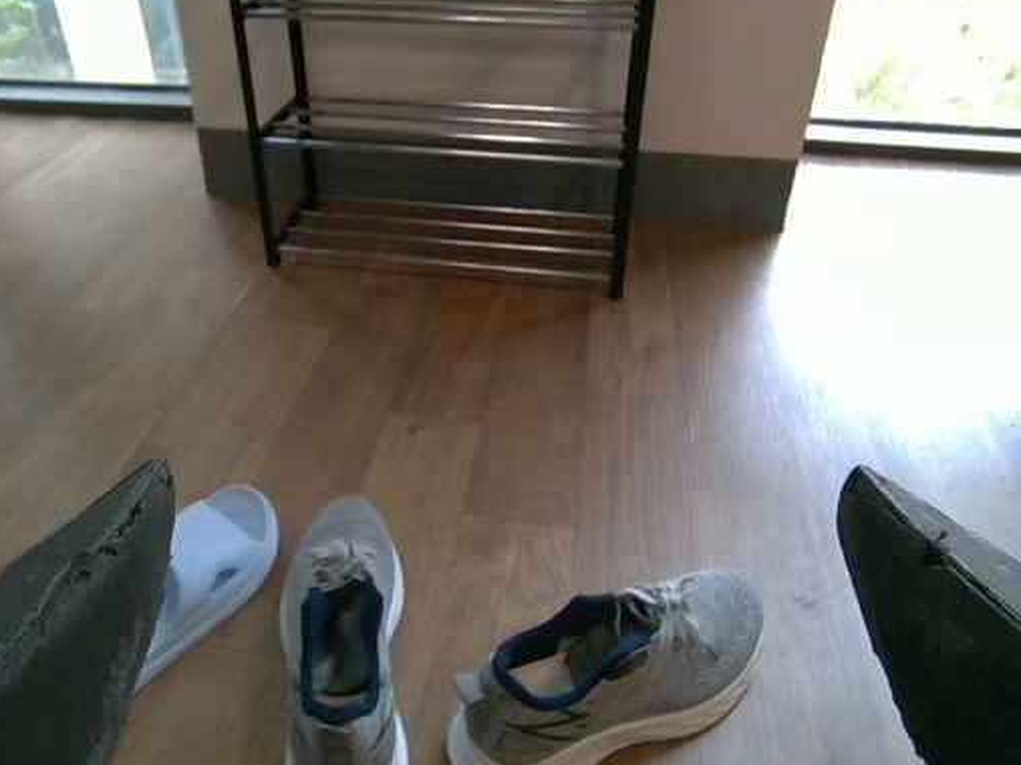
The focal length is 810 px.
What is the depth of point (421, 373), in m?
0.96
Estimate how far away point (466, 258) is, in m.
1.22
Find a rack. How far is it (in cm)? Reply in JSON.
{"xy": [488, 238], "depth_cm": 126.6}
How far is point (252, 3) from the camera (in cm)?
107.9
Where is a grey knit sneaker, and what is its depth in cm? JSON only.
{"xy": [635, 665], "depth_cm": 55.3}
